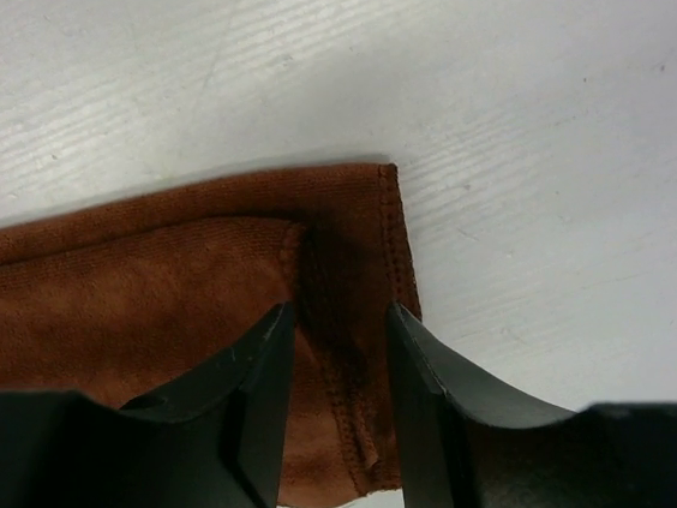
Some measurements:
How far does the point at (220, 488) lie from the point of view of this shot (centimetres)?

Around 6.4 cm.

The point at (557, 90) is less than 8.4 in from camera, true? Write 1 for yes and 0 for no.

1

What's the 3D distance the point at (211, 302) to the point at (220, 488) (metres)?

Around 0.113 m.

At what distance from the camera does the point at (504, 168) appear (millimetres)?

Around 169 mm.

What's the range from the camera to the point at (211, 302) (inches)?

Around 6.8 in.

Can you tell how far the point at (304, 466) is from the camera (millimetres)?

Around 187 mm.

